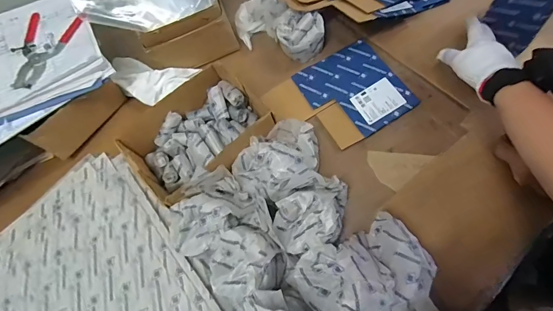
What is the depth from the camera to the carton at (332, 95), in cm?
60.5
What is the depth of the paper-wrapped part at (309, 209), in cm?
48.5
